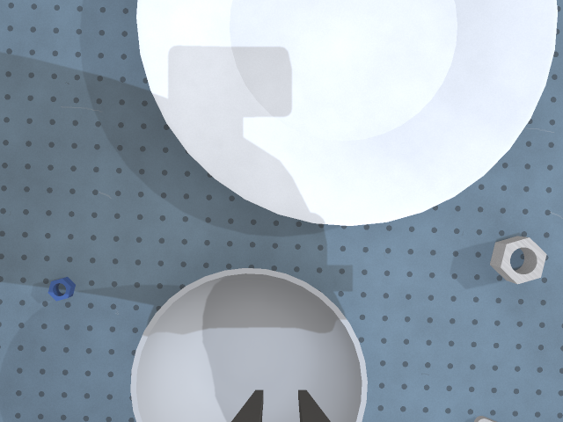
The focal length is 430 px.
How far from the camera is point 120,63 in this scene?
272mm

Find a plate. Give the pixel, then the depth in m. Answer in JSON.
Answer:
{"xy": [347, 96], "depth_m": 0.269}

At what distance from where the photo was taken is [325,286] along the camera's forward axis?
27.4cm

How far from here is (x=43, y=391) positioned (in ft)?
0.897

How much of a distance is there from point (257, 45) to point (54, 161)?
0.149 metres

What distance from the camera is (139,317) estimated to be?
27.3cm

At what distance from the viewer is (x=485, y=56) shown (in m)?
0.264

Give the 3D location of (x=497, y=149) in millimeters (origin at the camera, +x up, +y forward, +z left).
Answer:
(37, 255, -129)

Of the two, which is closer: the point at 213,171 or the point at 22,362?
the point at 213,171

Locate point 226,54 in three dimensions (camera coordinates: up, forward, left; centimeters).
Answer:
(9.8, 26.7, 3.4)

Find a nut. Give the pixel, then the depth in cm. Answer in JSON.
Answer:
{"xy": [57, 293], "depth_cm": 27.0}

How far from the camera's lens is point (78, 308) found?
10.75 inches

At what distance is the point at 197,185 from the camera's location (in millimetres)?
273

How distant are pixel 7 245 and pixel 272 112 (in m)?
0.189

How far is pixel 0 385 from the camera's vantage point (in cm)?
27.3

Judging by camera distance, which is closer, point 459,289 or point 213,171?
point 213,171

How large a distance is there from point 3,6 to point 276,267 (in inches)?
9.48

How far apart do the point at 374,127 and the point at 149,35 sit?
0.147m

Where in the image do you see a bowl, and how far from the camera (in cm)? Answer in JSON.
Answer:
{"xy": [247, 352], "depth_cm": 27.0}

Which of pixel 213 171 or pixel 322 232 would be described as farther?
pixel 322 232
